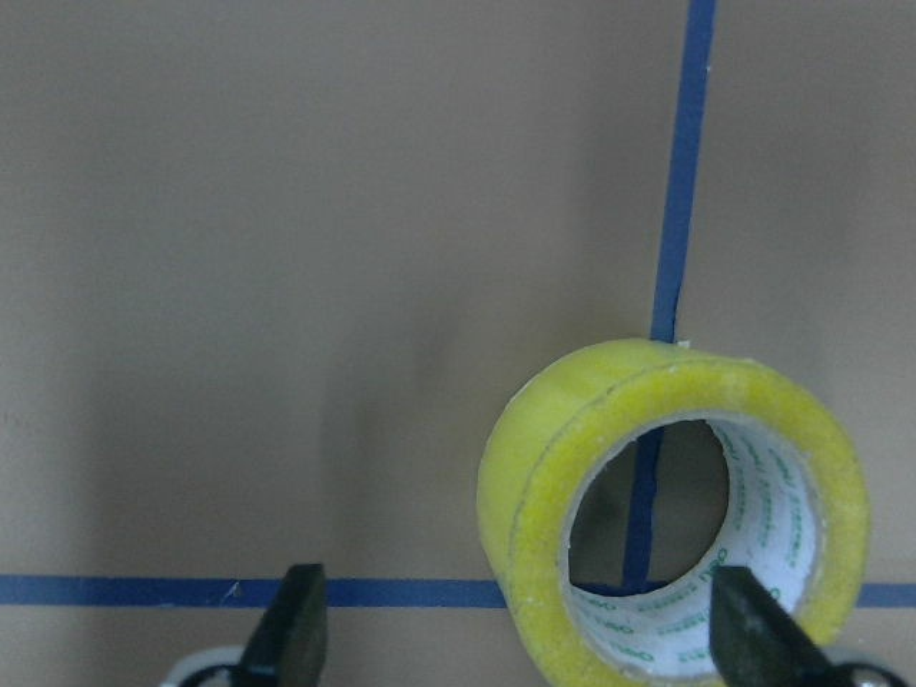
how far ahead of the gripper tips is the tape along its axis
(Unit: centimeters) Leave out the unit.

4.9

Q: lateral offset of the tape from the end effector's fingertips. (Unit: centimeters) Leave out the unit. Positive means right.

+9.2

